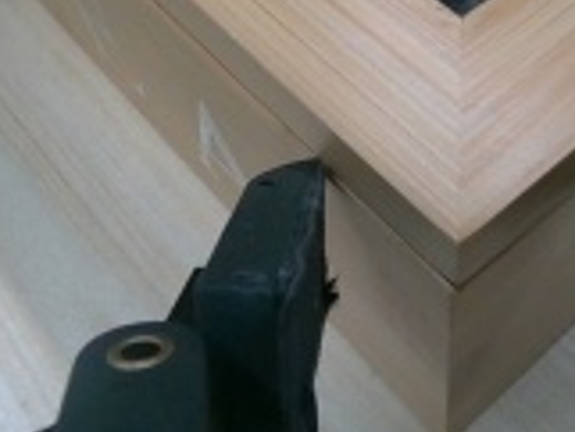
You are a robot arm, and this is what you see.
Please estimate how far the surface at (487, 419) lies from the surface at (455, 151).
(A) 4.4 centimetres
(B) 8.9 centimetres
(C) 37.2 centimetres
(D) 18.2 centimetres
(B) 8.9 centimetres
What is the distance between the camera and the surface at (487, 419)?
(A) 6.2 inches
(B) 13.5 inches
(A) 6.2 inches
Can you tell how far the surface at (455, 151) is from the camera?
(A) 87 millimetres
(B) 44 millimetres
(A) 87 millimetres
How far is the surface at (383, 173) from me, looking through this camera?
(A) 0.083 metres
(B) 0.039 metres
(A) 0.083 metres
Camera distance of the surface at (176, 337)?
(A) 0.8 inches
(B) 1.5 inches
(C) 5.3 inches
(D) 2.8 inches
(D) 2.8 inches
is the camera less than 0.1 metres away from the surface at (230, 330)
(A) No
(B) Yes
(B) Yes
